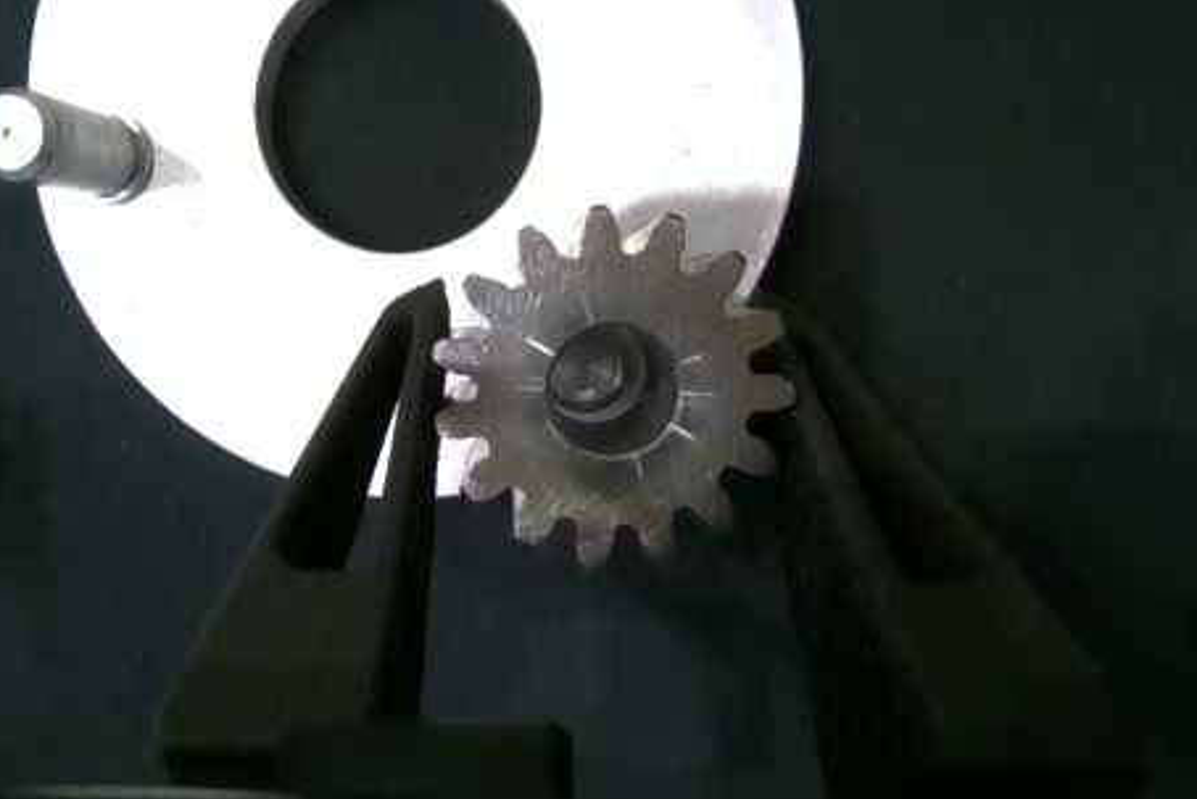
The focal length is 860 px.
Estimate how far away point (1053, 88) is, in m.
0.144
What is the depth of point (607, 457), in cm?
10.0
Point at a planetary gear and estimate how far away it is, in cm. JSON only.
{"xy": [607, 386], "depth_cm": 10.0}
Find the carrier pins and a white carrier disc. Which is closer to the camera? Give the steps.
Carrier pins: pixel (48, 141), depth ≈ 12.8 cm
White carrier disc: pixel (154, 323), depth ≈ 15.5 cm
Comparison: 12.8 < 15.5
Closer: carrier pins
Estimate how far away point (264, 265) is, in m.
0.151
